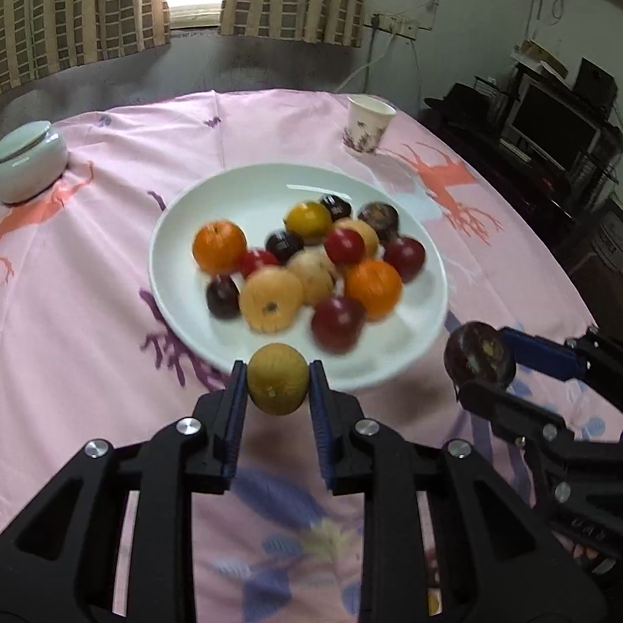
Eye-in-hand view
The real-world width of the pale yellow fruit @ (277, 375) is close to 2.4 cm.
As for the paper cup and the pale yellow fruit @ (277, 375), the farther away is the paper cup.
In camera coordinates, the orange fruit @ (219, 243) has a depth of 23.3 cm.
